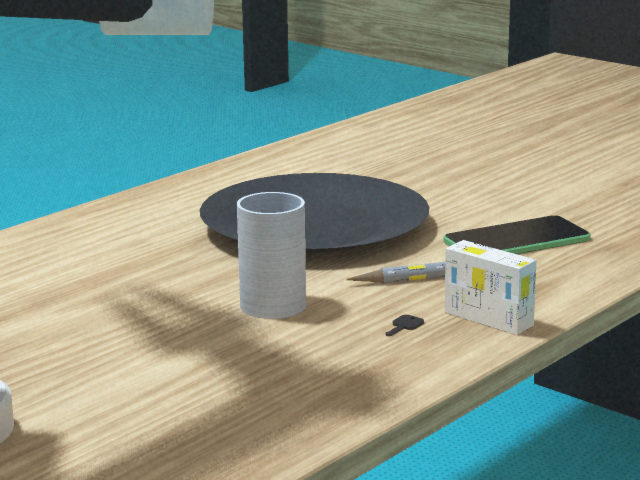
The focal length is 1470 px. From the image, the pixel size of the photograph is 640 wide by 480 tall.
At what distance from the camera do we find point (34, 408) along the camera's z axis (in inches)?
49.44

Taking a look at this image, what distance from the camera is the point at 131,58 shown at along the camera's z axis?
512.4 centimetres

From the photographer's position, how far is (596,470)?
2388 mm

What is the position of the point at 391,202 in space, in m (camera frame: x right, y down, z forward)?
(0.083, -0.044, 1.711)

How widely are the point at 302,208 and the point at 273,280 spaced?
0.246 ft

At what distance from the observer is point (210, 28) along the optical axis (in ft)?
4.057

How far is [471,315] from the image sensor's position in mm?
1416

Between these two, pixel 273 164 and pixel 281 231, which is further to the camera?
pixel 273 164

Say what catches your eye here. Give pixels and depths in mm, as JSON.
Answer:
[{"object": "box", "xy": [490, 286], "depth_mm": 1391}, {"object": "phone", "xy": [524, 235], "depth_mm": 1617}]

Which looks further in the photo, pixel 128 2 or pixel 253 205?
pixel 253 205

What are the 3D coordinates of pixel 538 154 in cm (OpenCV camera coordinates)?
(28.7, -11.2, 192.5)

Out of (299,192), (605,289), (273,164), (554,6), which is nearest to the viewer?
(605,289)

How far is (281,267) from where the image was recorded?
141.2cm

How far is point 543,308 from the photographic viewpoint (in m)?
1.446

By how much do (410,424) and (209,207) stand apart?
521 millimetres

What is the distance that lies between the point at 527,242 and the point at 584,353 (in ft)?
3.427

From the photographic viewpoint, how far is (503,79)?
90.45 inches

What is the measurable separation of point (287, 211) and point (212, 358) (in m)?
0.160
